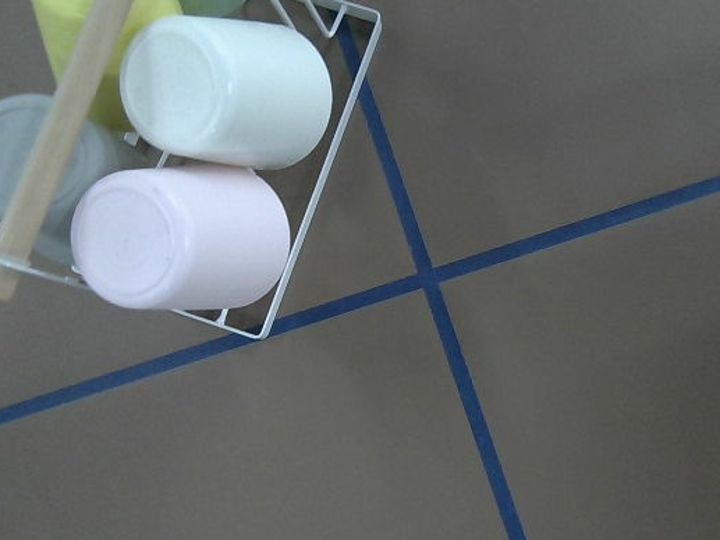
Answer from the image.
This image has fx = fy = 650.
the depth at pixel (181, 66)?
Around 11.0 inches

How much larger is the depth of pixel (185, 395) than that of pixel (259, 185)?
Around 3.5 inches

What depth would a depth sensor at the camera report for pixel (162, 70)?
Around 11.0 inches

How long would a straight line from pixel (185, 395) to pixel (67, 116) be?
Around 8.2 inches

Which is closer to where the photo was taken from, pixel (373, 429) or pixel (92, 209)?
Pixel (92, 209)

Tell me the distance between pixel (92, 209) and pixel (373, 429).
Around 8.5 inches

Camera-to-pixel (67, 116) range?
Around 10.3 inches

